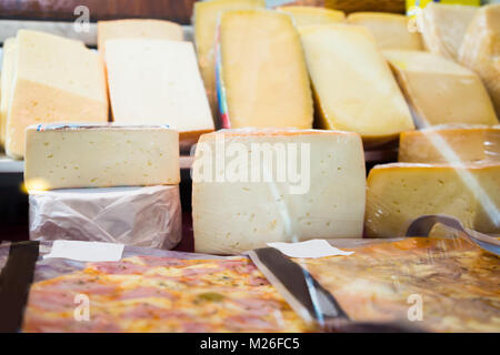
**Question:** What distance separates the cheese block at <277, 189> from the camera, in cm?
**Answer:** 50.0 centimeters

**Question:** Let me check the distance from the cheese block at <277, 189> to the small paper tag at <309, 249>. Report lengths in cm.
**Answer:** 6.4 centimeters

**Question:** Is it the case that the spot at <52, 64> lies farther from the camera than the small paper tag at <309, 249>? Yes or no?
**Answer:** Yes

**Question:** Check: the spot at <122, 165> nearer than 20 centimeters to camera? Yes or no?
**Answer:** No

